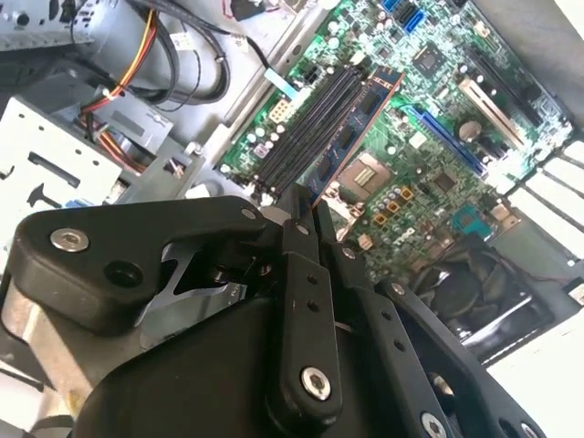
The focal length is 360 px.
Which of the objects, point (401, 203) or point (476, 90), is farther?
point (401, 203)

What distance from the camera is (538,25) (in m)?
0.24

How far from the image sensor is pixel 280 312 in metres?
0.08

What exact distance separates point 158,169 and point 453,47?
0.26m

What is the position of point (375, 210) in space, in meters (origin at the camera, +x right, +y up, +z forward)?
(0.085, 0.008, 0.363)

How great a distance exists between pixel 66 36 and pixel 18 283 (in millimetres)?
276

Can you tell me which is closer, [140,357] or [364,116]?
[140,357]

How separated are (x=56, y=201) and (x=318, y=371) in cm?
20.5

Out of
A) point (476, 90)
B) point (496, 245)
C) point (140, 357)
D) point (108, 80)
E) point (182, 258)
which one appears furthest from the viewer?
point (496, 245)

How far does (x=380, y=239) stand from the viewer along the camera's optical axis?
0.39 metres

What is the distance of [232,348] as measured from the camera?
0.07 m

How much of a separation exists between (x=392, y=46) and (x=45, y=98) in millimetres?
268

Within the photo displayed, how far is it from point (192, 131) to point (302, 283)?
295 millimetres

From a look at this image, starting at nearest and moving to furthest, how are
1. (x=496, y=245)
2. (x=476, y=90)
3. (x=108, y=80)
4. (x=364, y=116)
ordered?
(x=364, y=116) < (x=108, y=80) < (x=476, y=90) < (x=496, y=245)

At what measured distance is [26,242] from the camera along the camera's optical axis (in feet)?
0.21

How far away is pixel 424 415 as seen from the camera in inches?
2.54

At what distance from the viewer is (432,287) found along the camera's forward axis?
1.080ft

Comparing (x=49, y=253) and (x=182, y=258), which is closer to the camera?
(x=49, y=253)

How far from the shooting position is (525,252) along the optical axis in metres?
0.31

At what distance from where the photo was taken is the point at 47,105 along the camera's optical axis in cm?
25.7

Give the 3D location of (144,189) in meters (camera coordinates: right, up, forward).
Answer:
(-0.104, 0.021, 0.255)

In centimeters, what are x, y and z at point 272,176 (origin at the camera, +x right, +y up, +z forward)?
(-1.8, 4.0, 34.7)
